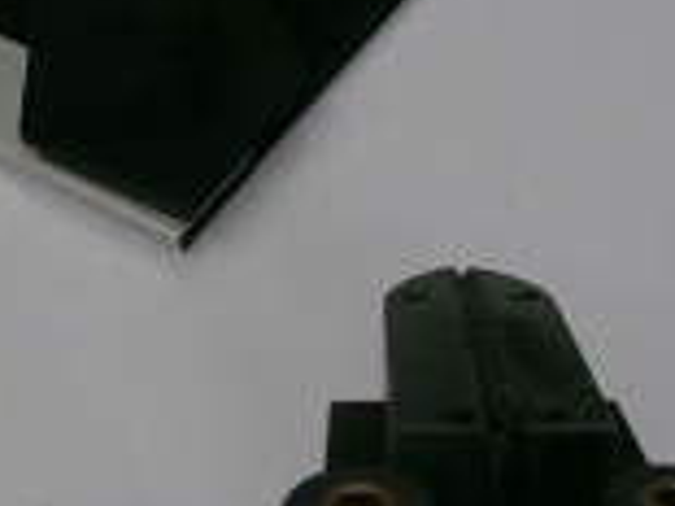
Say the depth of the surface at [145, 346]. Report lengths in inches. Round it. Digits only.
8
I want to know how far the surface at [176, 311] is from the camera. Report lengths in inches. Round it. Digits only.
8
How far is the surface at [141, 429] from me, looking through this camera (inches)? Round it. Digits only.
7
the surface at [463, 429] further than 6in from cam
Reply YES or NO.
NO.
